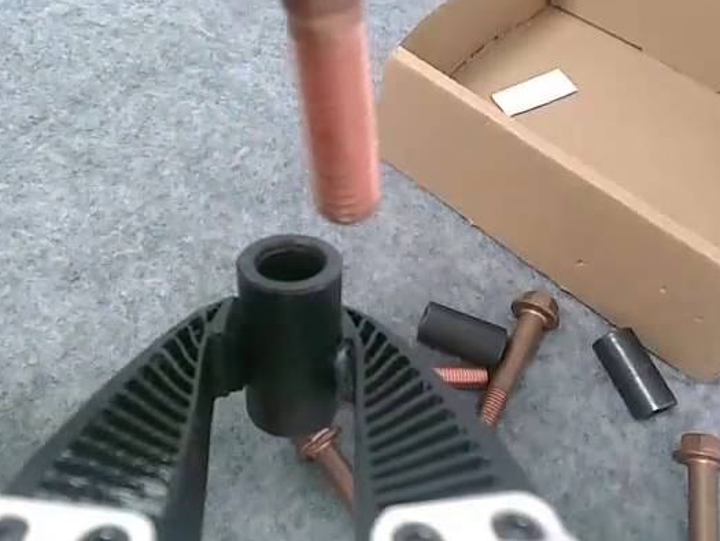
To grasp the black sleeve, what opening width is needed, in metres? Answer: approximately 0.022 m
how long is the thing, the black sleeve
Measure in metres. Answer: approximately 0.043 m
